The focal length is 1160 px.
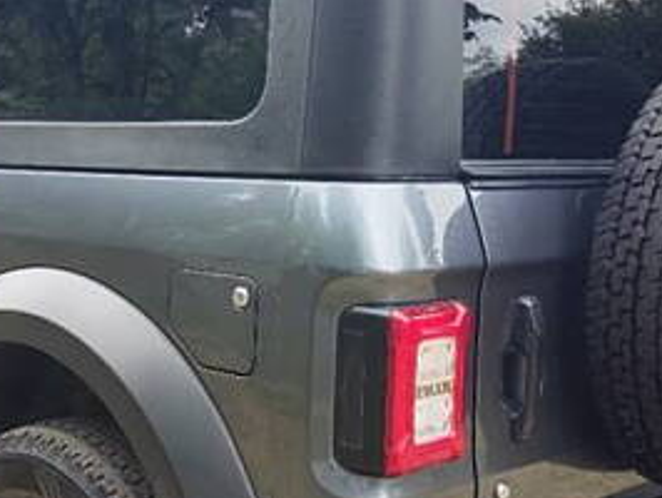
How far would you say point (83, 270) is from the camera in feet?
6.99

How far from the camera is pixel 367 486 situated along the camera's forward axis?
1.79 meters

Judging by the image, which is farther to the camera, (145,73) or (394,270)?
(145,73)

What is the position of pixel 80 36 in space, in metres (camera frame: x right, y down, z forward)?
(-0.49, -0.41, 2.25)

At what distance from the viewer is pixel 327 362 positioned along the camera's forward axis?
5.83 feet

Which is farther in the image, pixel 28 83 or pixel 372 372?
pixel 28 83

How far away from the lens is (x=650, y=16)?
250 centimetres

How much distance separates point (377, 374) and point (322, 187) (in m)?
0.31

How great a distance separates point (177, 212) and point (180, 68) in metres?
0.27

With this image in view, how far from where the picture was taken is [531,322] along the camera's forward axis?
6.54ft

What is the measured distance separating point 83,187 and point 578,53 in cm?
97

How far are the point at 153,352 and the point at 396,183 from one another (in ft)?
1.68

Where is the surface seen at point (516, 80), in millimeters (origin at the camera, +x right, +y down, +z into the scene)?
(322, -294, 2112)

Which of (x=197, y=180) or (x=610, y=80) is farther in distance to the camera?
(x=610, y=80)

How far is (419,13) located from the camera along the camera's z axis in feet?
6.13

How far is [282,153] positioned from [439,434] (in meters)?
0.51

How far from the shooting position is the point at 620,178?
6.74 feet

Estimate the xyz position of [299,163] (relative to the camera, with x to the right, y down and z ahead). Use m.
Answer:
(-0.05, -0.14, 1.86)

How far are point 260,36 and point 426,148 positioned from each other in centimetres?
34

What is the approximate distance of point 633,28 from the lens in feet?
7.99

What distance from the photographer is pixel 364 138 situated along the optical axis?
71.8 inches
